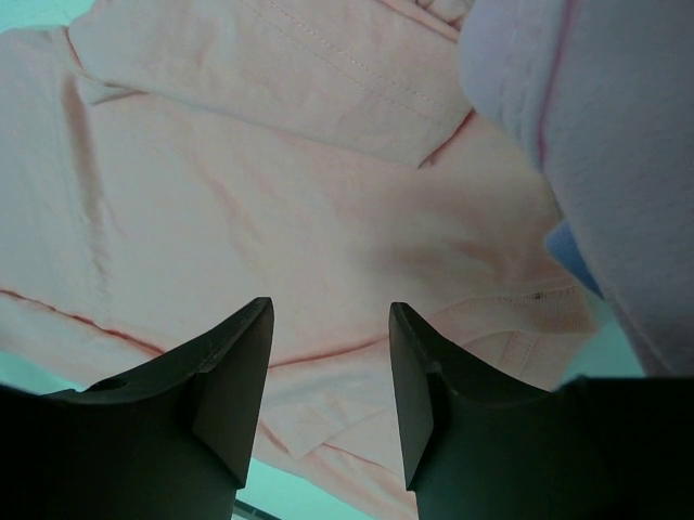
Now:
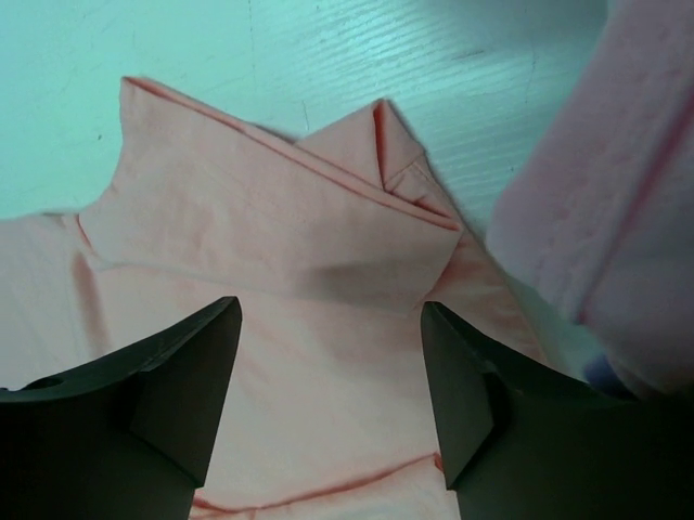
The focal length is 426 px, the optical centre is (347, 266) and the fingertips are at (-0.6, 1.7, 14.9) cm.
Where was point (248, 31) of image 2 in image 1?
out of view
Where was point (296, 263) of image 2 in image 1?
[306, 92]
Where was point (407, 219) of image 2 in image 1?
[437, 41]
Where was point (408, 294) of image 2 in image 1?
[423, 138]
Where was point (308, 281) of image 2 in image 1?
[317, 115]
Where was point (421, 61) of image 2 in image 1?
out of view
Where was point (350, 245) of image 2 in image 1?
[369, 70]
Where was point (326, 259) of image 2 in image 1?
[340, 87]
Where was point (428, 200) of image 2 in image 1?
[465, 21]
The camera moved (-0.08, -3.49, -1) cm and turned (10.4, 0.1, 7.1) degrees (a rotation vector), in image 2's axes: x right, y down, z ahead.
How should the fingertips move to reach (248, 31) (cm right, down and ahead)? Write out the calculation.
Same point in image 1: out of view, so can't triangulate
Estimated depth ≈ 17.6 cm
Right of the camera = (x − centre x) × depth ÷ focal length = (248 − 347) × 17.6 ÷ 426 = -4.1 cm
Down from the camera = (y − centre y) × depth ÷ focal length = (31 − 266) × 17.6 ÷ 426 = -9.7 cm
From the fingertips = (right, down, depth) − fingertips = (-4.1, -9.7, 17.6) − (-0.6, 1.7, 14.9) = (-3.5, -11.4, 2.7) cm
If I closed now, would that point be between the fingertips? no
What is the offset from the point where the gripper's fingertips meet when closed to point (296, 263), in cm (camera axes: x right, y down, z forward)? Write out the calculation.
Same point in image 1: (306, 92)
Lens distortion: small
With the camera's turn undone = (306, 92) rotated by (-10.4, -0.1, -7.1) degrees = (292, 183)
Parallax in y = 183 − 263 = -80 px
Pixels from centre = 183 − 266 = -83 px
Depth = (focal length × move down − pixels from centre × move ahead) ÷ parallax = (426 × (-3.49) − (-83) × (-1)) ÷ (-80) = (-1486.74 − 83) ÷ (-80) = -1569.74 ÷ (-80) = 19.6 cm
Right of the camera = (x − centre x) × depth ÷ focal length = (296 − 347) × 19.6 ÷ 426 = -2.3 cm
Down from the camera = (y − centre y) × depth ÷ focal length = (263 − 266) × 19.6 ÷ 426 = -0.1 cm
From the fingertips = (right, down, depth) − fingertips = (-2.3, -0.1, 19.6) − (-0.6, 1.7, 14.9) = (-1.7, -1.8, 4.7) cm
If I closed now, would that point be between the fingertips? no
